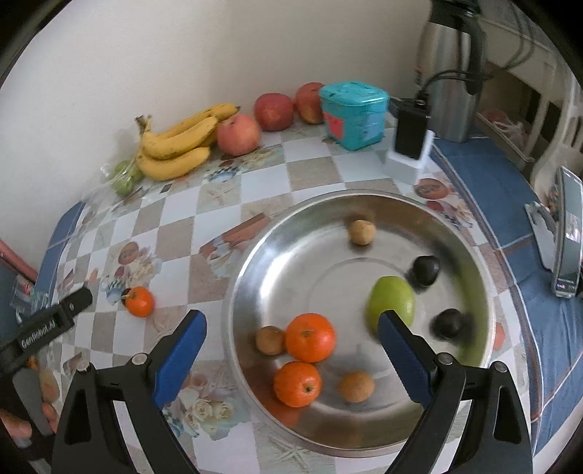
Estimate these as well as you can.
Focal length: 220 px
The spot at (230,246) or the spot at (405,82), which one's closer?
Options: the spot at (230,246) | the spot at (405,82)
the spot at (230,246)
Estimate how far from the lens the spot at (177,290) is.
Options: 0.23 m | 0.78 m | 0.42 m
0.23 m
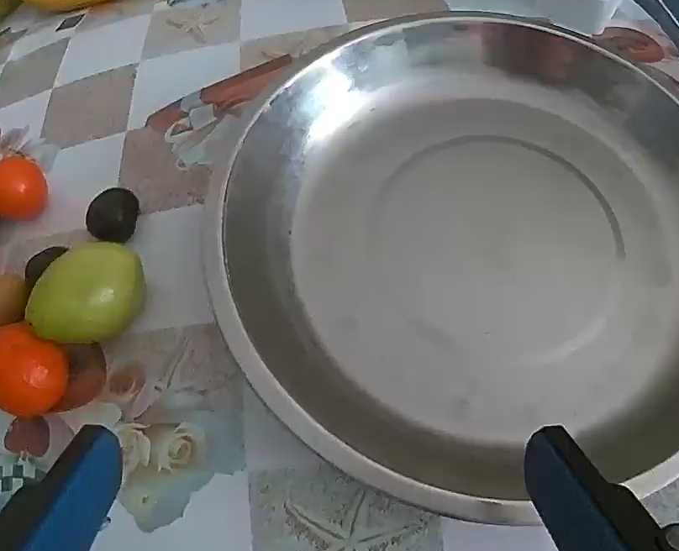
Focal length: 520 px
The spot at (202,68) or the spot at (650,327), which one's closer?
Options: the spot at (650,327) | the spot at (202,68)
the spot at (650,327)
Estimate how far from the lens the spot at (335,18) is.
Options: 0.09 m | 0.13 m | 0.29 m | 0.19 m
0.29 m
